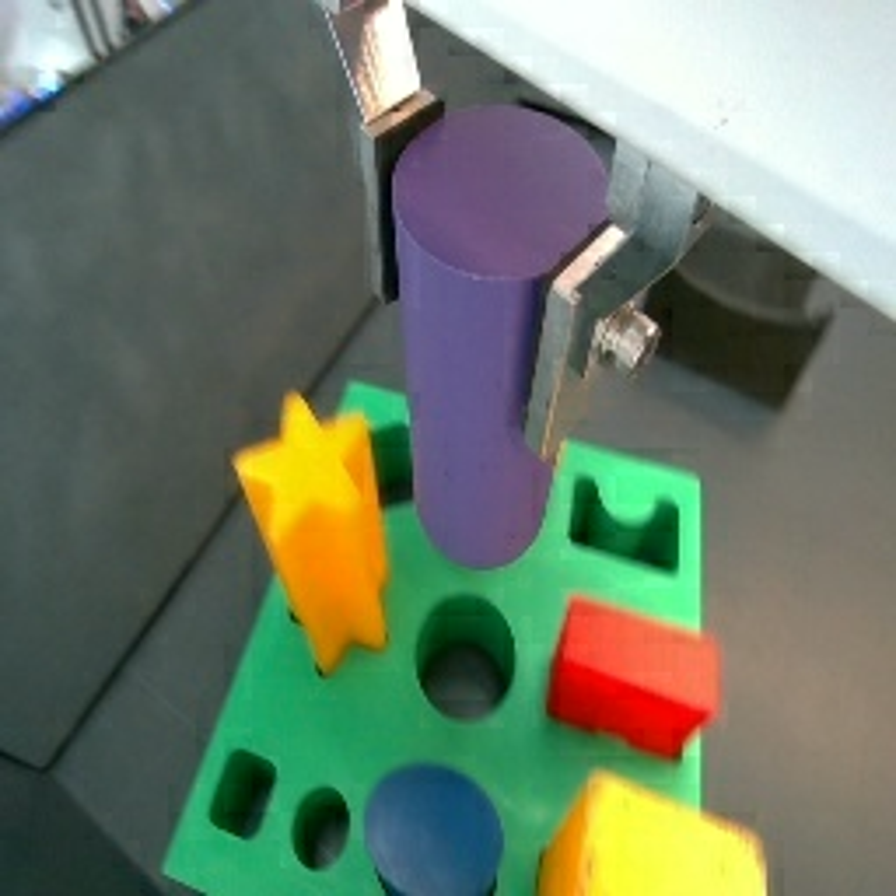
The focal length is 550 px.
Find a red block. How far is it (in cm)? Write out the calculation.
Position in the image: (635, 673)
Endpoints: (619, 738), (654, 621)
Size in the image = sqrt((654 - 619)^2 + (738 - 621)^2) = 122 px
True size: about 5.1 cm
Distance = focal length * true size / size in the image = 550 * 5.1 / 122 = 23.0 cm
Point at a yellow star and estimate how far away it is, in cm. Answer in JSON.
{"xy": [313, 526], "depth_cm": 21.7}
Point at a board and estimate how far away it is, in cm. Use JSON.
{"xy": [288, 719], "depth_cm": 26.9}
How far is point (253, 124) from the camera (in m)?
0.415
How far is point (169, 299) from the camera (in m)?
0.367
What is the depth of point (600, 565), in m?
0.306
